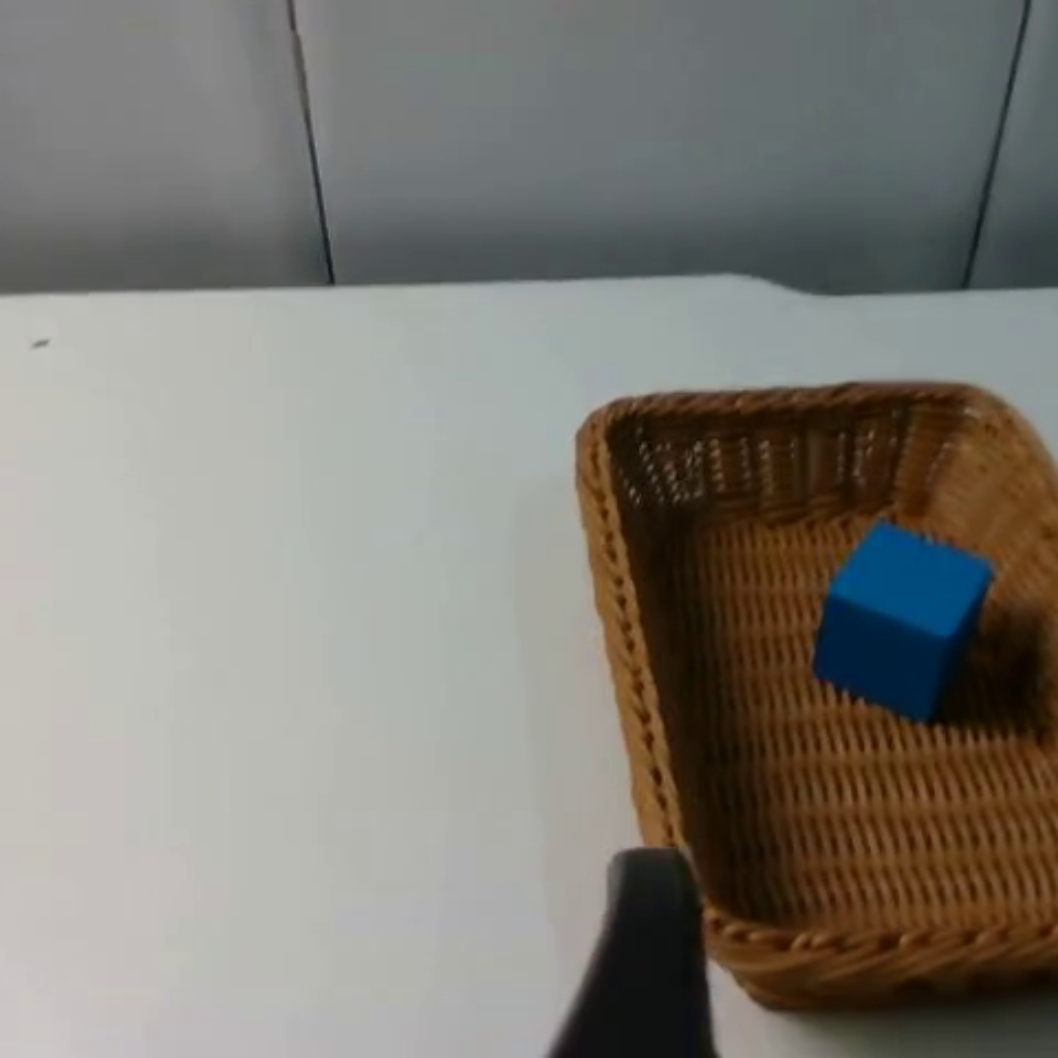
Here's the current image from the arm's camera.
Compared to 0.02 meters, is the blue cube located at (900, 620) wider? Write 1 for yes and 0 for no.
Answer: 1
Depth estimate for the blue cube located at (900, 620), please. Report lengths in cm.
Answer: About 50.8 centimeters
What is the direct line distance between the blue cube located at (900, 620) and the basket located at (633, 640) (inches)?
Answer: About 4.0 inches
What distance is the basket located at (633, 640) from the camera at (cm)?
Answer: About 50.0 centimeters
